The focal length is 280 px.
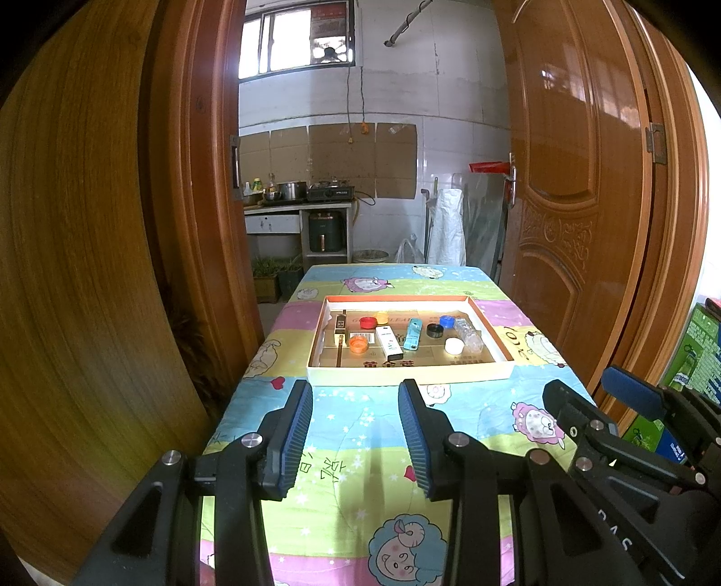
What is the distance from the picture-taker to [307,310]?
56.2 centimetres

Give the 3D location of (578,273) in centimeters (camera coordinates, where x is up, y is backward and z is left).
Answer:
(12.2, -61.6, -64.9)

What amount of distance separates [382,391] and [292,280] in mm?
1786

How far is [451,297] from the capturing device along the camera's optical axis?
54.4 cm

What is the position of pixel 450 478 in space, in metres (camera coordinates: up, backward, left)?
(-0.047, -0.067, -0.027)

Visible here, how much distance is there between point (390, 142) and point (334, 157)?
47.4cm

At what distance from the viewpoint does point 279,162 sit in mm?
2015

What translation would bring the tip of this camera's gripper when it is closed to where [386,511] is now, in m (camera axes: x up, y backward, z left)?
(-0.147, -0.079, -0.027)

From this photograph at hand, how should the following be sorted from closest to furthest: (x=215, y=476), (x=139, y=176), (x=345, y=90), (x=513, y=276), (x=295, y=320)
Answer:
(x=215, y=476)
(x=139, y=176)
(x=295, y=320)
(x=513, y=276)
(x=345, y=90)

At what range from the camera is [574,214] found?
604 mm

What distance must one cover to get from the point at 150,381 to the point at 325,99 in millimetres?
2393

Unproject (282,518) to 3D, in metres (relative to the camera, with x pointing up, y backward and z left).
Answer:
(-0.186, -0.198, 0.069)

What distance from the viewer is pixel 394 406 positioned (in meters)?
0.33

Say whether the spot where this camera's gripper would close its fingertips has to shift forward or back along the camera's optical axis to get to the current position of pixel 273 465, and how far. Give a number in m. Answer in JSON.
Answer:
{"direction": "back", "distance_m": 0.059}

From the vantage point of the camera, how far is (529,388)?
0.34 metres

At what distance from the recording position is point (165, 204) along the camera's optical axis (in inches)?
9.68

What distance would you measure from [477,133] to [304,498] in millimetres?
2564

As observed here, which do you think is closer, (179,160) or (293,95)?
(179,160)

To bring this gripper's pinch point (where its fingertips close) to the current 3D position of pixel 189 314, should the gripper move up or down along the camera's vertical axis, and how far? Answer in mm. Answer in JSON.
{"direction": "up", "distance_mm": 35}

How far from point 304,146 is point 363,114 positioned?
56.0cm

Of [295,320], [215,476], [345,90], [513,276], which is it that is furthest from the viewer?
[345,90]

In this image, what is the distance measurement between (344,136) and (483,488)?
238.0 cm

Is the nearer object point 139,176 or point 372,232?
point 139,176

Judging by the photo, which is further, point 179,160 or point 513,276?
point 513,276

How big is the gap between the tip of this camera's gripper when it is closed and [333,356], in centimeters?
29.6

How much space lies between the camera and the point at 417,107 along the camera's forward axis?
68.97 inches

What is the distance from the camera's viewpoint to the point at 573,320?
645mm
